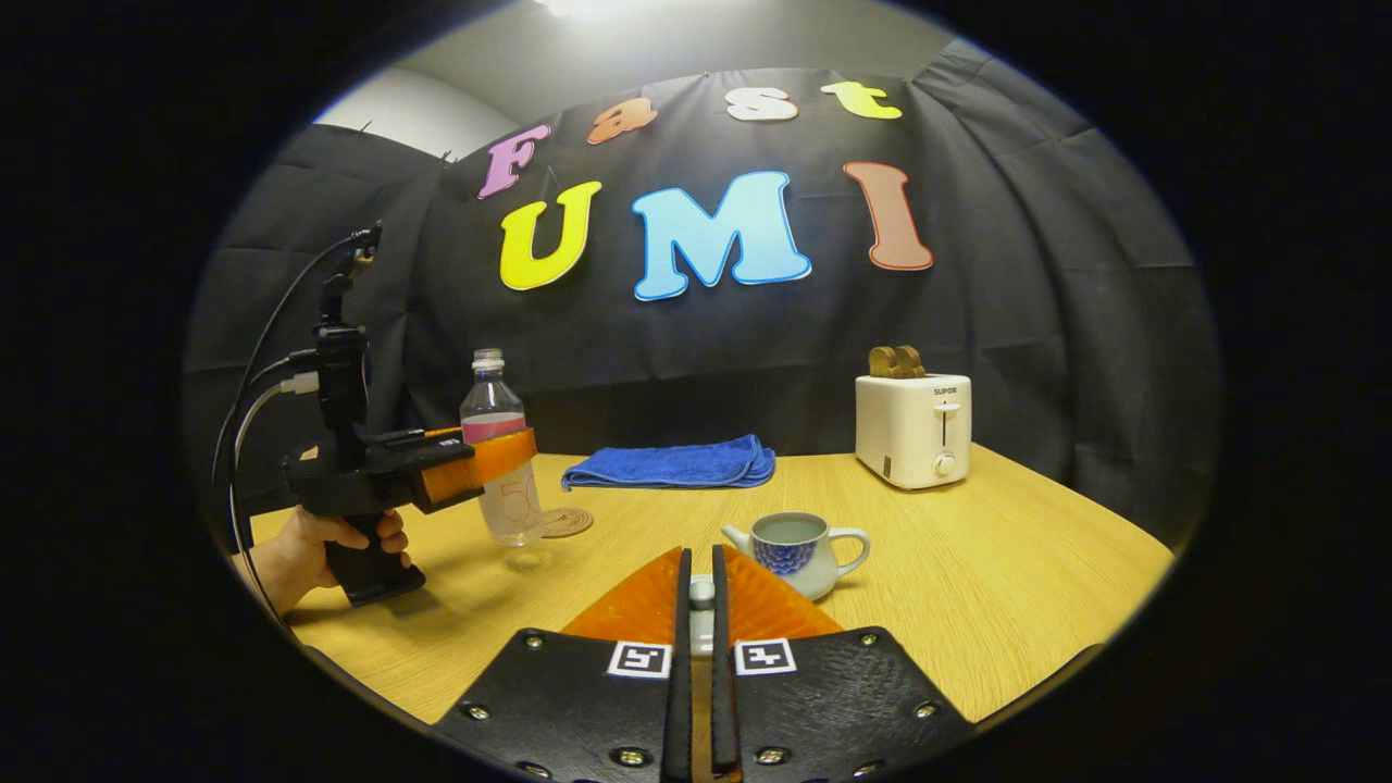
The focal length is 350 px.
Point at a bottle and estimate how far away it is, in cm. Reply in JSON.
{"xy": [491, 411], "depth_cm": 23.6}
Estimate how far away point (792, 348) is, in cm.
61.0
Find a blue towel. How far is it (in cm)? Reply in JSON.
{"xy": [732, 463], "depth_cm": 52.9}
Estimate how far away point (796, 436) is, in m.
0.625
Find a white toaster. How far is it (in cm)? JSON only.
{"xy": [910, 409], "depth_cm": 37.5}
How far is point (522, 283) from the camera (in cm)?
67.4
